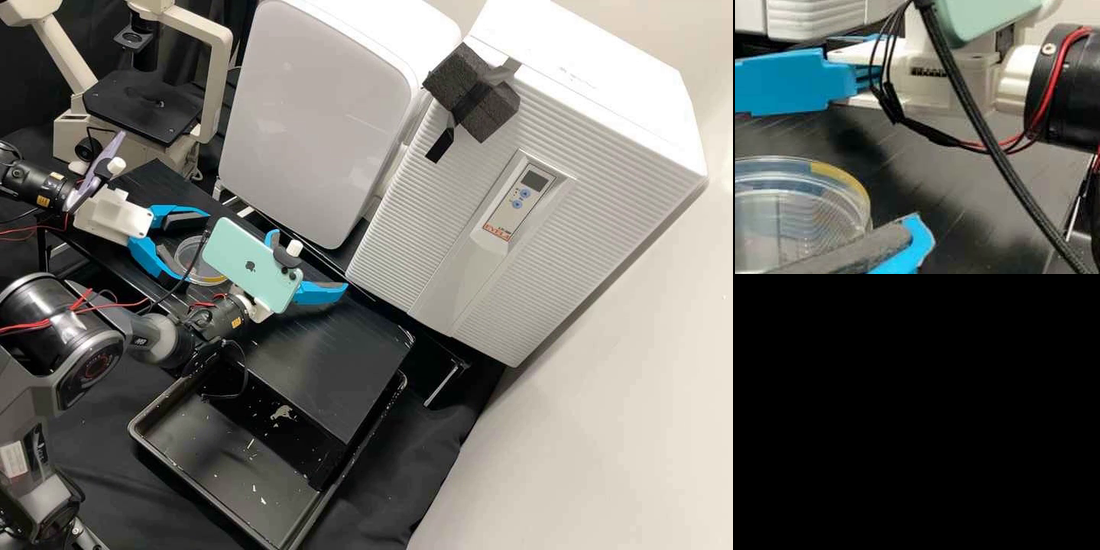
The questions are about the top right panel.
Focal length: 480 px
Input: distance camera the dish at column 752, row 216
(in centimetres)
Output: 21.6
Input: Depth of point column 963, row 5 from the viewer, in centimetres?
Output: 17.6
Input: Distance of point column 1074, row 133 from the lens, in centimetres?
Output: 23.2
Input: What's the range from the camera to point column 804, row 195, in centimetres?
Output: 23.6
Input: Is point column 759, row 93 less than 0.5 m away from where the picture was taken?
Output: Yes.
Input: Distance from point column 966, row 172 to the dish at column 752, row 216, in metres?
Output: 0.142
